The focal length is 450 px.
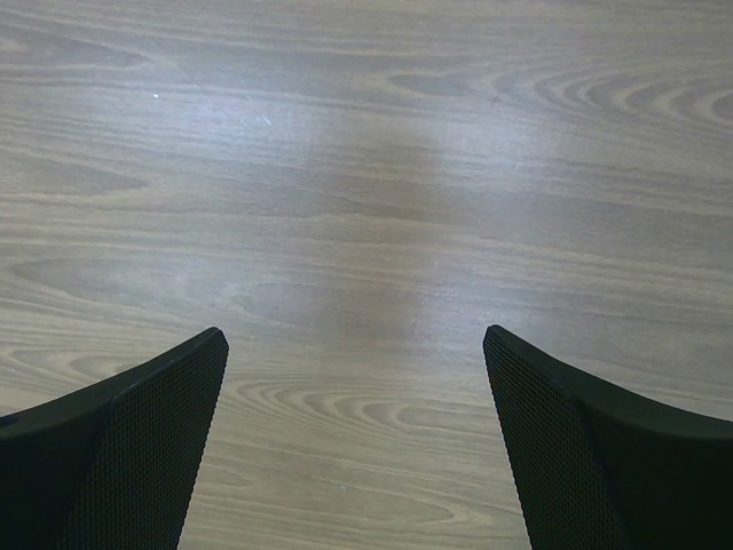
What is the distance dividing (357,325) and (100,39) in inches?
9.08

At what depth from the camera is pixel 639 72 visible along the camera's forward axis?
0.794 feet

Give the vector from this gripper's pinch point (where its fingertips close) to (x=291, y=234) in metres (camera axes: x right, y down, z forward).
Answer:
(-0.043, -0.047, 0.134)

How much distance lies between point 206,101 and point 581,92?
0.214 meters

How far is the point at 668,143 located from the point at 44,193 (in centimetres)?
38.1

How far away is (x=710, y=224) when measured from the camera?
0.258 m

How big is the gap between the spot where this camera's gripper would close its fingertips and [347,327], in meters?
0.147

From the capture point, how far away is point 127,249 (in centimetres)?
29.6

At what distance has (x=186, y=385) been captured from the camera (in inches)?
4.69

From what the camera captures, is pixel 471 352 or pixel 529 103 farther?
pixel 471 352

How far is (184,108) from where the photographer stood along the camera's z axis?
0.269m

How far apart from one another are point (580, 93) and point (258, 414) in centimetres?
28.6

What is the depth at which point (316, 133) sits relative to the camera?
26.6 cm

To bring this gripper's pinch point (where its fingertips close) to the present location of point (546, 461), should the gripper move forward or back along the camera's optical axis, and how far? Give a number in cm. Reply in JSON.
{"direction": "back", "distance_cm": 5.0}

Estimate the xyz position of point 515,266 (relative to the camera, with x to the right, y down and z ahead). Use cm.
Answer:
(8.9, -0.7, 27.5)

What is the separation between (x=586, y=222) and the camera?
264mm

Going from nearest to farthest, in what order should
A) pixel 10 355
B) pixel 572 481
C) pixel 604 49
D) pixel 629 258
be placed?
pixel 572 481, pixel 604 49, pixel 629 258, pixel 10 355

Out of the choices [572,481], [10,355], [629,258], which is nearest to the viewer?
[572,481]

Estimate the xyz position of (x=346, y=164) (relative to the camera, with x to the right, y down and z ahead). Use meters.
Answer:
(-0.013, -0.068, 0.269)

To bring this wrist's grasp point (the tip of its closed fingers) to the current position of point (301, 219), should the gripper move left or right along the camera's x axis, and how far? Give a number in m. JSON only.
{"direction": "left", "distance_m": 0.036}

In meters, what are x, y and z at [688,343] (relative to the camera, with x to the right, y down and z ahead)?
(0.197, 0.040, 0.276)

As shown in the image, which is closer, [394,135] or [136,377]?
[136,377]

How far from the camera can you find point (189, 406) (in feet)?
0.396

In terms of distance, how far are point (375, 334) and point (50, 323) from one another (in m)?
0.229

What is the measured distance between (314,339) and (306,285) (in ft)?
0.121

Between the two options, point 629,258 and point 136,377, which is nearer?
point 136,377

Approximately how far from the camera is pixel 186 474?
0.118m
